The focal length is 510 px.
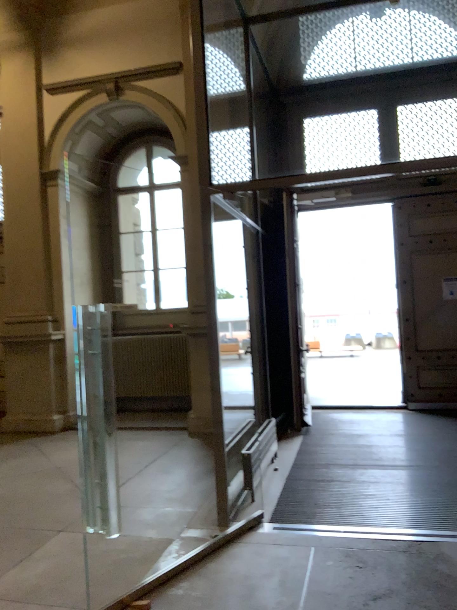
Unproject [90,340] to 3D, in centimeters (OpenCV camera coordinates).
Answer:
(-71, 19, 261)

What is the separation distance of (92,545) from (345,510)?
1.72m

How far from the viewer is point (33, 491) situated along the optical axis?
4312 mm

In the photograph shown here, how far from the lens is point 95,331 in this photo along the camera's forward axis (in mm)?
2604

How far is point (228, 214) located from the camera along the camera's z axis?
371cm

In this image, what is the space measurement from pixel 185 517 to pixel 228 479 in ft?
2.34

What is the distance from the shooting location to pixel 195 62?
3557mm

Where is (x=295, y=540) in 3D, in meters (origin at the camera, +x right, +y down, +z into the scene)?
(0.41, 1.48, 3.18)

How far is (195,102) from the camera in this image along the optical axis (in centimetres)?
356

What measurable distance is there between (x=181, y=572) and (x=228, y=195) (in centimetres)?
241

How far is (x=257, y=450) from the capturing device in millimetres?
4879

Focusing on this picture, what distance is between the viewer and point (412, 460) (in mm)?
4605

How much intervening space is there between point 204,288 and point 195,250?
0.28m

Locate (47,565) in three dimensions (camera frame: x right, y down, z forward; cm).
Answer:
(-109, 156, 305)

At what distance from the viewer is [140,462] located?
492 centimetres

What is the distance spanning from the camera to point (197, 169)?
3555mm

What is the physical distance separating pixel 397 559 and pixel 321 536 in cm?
50
